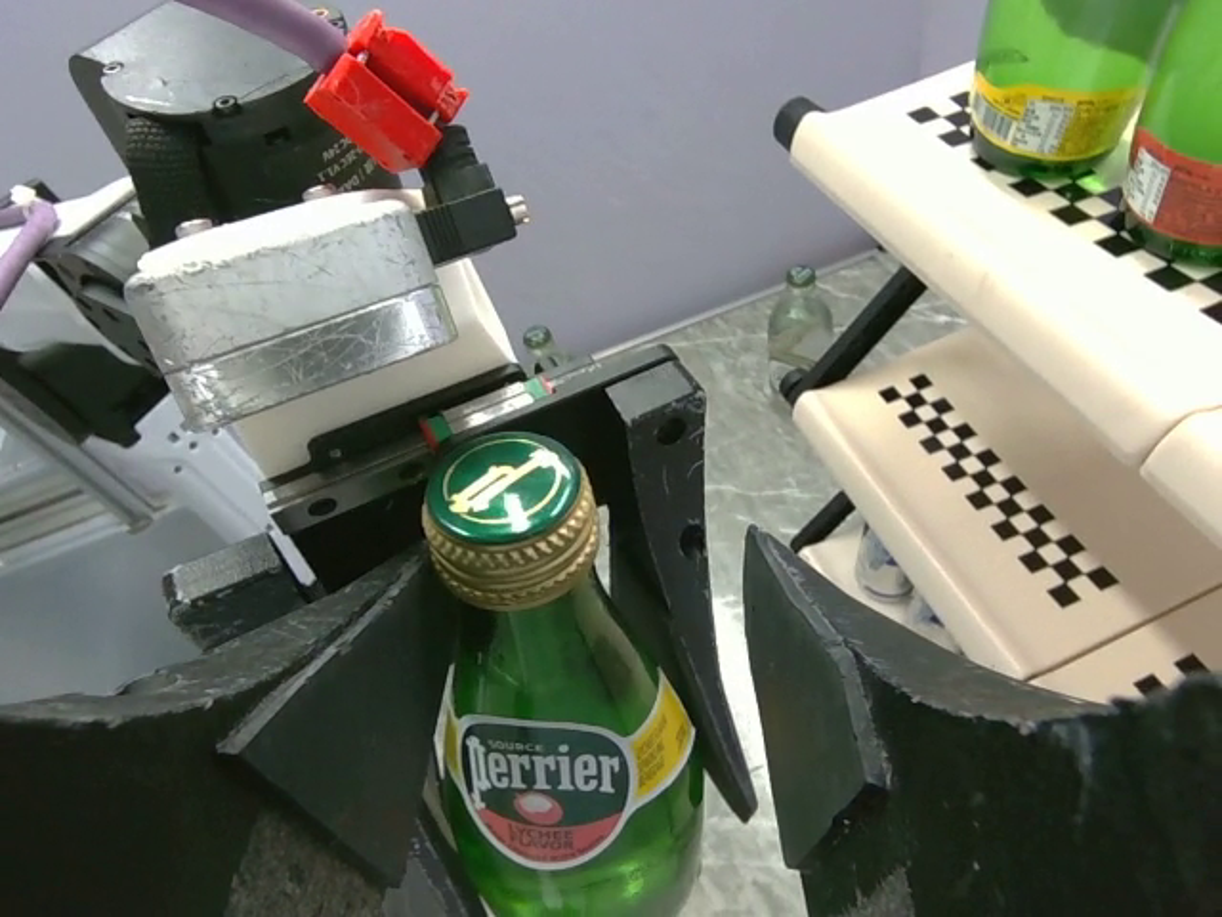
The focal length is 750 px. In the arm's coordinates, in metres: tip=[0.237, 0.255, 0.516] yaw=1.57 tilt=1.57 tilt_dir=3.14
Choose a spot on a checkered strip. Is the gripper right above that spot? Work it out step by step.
Checkered strip: at (1054, 554)
Going straight down, the gripper lands at: (598, 547)
Error right in the picture ≈ 0.207 m
Error up in the picture ≈ 0.149 m
Picture right, in the arm's axes = (cos(yaw), sin(yaw)) = (cos(1.57), sin(1.57)) = (0.001, 1.000)
Picture up, in the arm's axes = (-sin(yaw), cos(yaw)) = (-1.000, 0.001)
Move = error right × picture right + error up × picture up = 0.207 × (0.001, 1.000) + 0.149 × (-1.000, 0.001) = (-0.149, 0.207) m
Goal = tip + move = (0.237, 0.255) + (-0.149, 0.207) = (0.088, 0.462) m
Distance to move = √((-0.149)² + 0.207²) = 0.255 m
Lined up (within 0.02 m)? 0.255 ≥ 0.02, so no
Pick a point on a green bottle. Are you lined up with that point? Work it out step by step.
Green bottle: at (1062, 65)
Going straight down, the gripper lands at: (598, 547)
Error right in the picture ≈ 0.169 m
Error up in the picture ≈ 0.215 m
Picture right, in the arm's axes = (cos(yaw), sin(yaw)) = (cos(1.57), sin(1.57)) = (0.001, 1.000)
Picture up, in the arm's axes = (-sin(yaw), cos(yaw)) = (-1.000, 0.001)
Move = error right × picture right + error up × picture up = 0.169 × (0.001, 1.000) + 0.215 × (-1.000, 0.001) = (-0.215, 0.169) m
Goal = tip + move = (0.237, 0.255) + (-0.215, 0.169) = (0.022, 0.424) m
Distance to move = √((-0.215)² + 0.169²) = 0.273 m
Lined up (within 0.02 m)? 0.273 ≥ 0.02, so no
